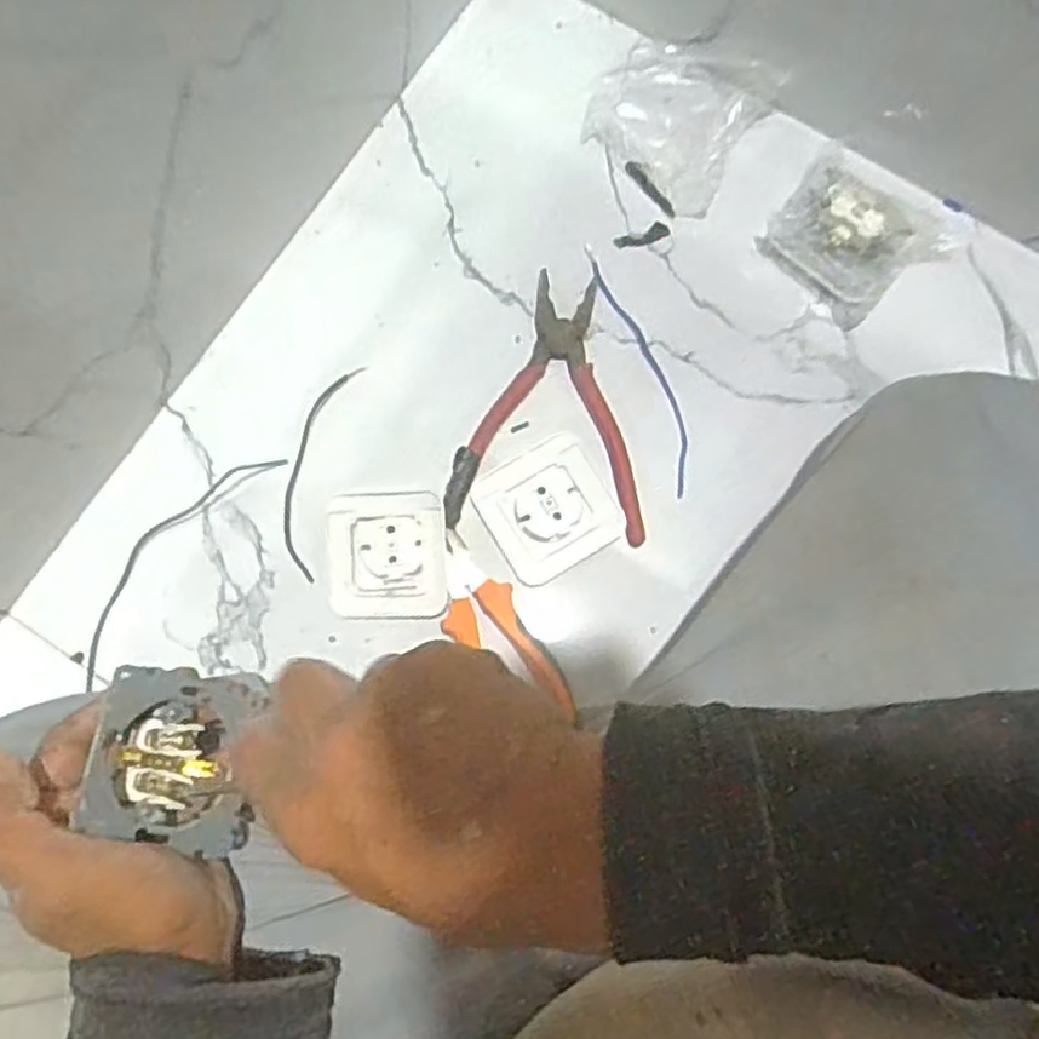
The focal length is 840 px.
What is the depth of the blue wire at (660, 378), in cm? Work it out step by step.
Edges: (586, 245), (682, 497)
Actual span ≈ 18.2 cm
Span in pixels = √((682 − 586)² + (497 − 245)²) = 270 px
Depth = focal length × actual span ÷ span in pixels = 840 × 18.2 ÷ 270 = 56.6 cm
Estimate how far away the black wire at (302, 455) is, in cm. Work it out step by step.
Edges: (358, 367), (308, 582)
Actual span ≈ 14.5 cm
Span in pixels = √((358 − 308)² + (582 − 367)²) = 221 px
Depth = focal length × actual span ÷ span in pixels = 840 × 14.5 ÷ 221 = 55.1 cm
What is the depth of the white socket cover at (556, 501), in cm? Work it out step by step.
Edges: (513, 458), (577, 565)
Actual span ≈ 8.0 cm
Span in pixels = √((577 − 513)² + (565 − 458)²) = 125 px
Depth = focal length × actual span ÷ span in pixels = 840 × 8.0 ÷ 125 = 53.8 cm
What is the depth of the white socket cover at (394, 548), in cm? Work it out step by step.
Edges: (387, 491), (387, 620)
Actual span ≈ 8.1 cm
Span in pixels = 620 − 491 = 129 px
Depth = focal length × actual span ÷ span in pixels = 840 × 8.1 ÷ 129 = 52.7 cm
